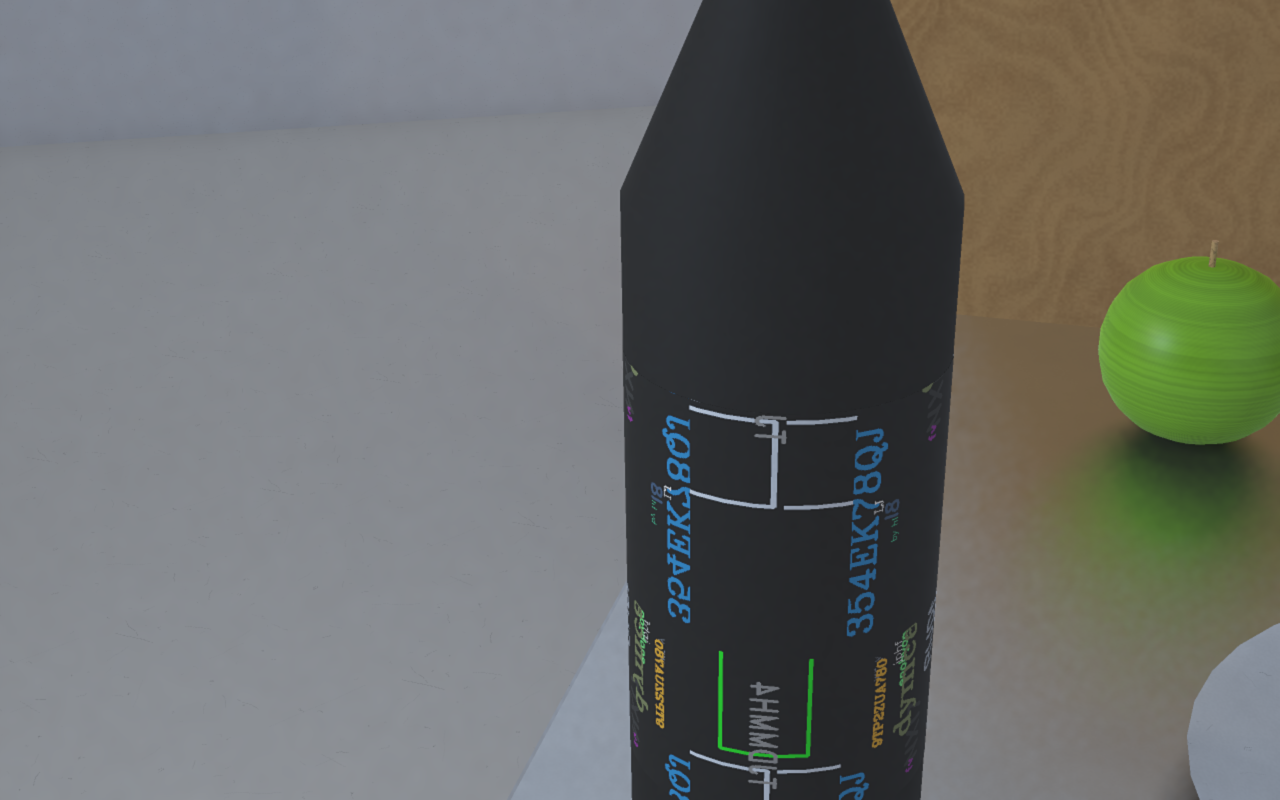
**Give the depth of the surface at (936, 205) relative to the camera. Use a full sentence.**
The surface at (936, 205) appears at a camera distance of 1.2 ft.

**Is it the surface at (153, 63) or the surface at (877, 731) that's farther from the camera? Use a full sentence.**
Ranking the surface at (153, 63) and the surface at (877, 731) by depth, the farther comes out as the surface at (153, 63).

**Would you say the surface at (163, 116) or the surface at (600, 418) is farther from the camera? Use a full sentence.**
Of the surface at (163, 116) and the surface at (600, 418), the one farther from the camera is the surface at (163, 116).

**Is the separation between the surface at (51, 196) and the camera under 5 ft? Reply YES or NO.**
NO

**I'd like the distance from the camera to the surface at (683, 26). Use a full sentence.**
From where the picture was taken, the surface at (683, 26) is about 13.2 ft away.

